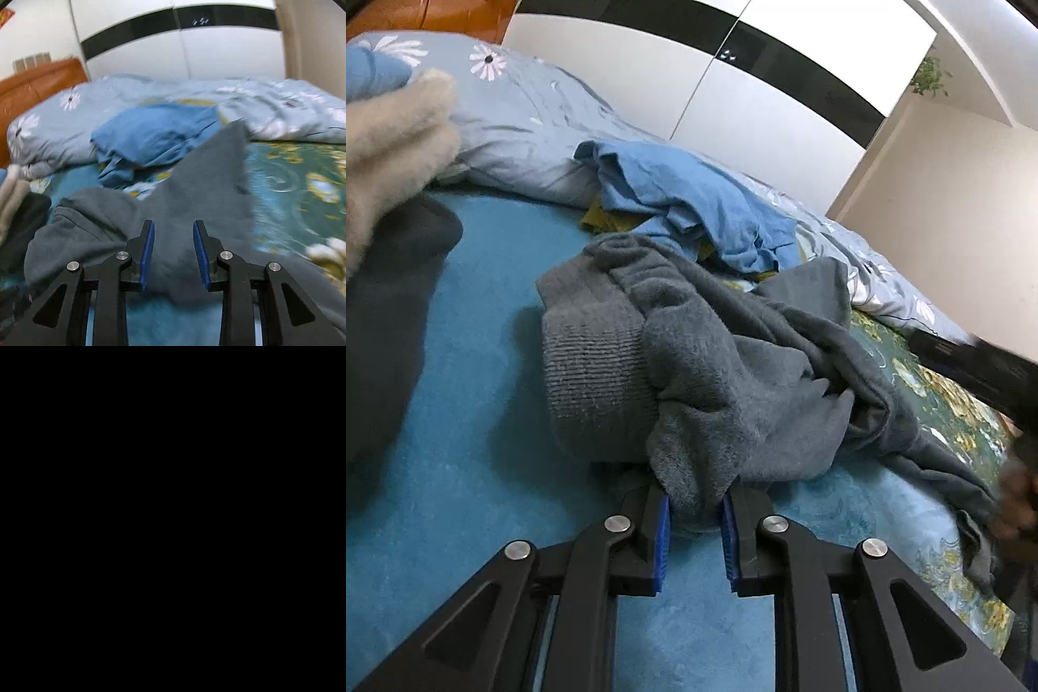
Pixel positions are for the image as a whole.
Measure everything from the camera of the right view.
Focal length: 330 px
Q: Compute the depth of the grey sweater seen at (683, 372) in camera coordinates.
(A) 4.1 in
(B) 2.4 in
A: (A) 4.1 in
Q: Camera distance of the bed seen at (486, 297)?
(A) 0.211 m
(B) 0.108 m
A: (A) 0.211 m
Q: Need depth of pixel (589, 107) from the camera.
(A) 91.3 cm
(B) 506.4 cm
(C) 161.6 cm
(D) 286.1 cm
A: (A) 91.3 cm
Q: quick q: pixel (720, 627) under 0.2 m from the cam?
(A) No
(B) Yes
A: (B) Yes
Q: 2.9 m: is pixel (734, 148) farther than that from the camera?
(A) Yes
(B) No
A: (B) No
